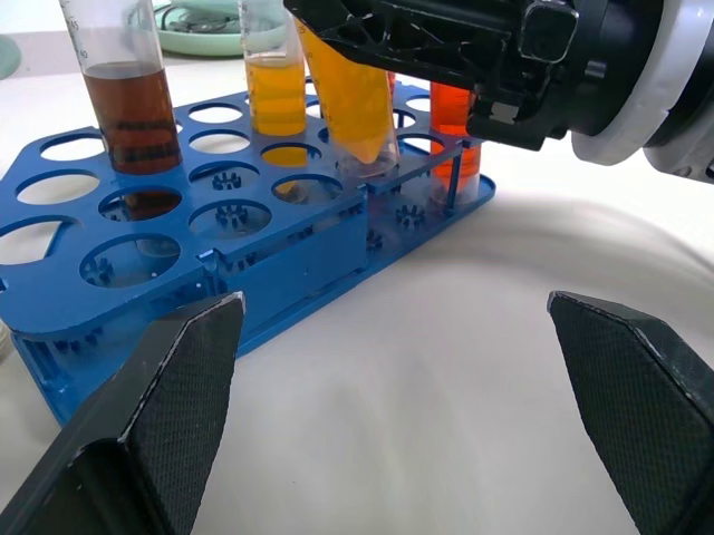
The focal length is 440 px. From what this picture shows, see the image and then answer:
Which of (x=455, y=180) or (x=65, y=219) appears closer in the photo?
(x=65, y=219)

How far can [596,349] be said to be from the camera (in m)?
0.084

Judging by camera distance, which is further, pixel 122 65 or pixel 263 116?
pixel 263 116

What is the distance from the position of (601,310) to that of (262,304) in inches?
4.39

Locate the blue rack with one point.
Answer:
(224,240)

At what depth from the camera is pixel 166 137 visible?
0.176 meters

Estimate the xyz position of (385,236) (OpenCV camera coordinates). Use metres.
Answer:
(0.014, -0.016, 0.215)

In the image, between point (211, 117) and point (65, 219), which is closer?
point (65, 219)

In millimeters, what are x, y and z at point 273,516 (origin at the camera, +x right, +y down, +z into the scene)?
(-22, 66, 116)

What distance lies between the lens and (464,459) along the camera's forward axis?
0.131 meters

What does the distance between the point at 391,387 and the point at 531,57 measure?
107 millimetres

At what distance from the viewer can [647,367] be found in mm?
69

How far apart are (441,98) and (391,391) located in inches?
5.78

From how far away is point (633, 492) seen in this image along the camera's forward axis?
0.073 metres

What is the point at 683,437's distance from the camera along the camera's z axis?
0.061 metres

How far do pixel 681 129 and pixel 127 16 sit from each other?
0.181m

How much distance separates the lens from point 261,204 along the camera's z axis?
0.530 ft

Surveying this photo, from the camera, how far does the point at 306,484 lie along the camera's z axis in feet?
0.406
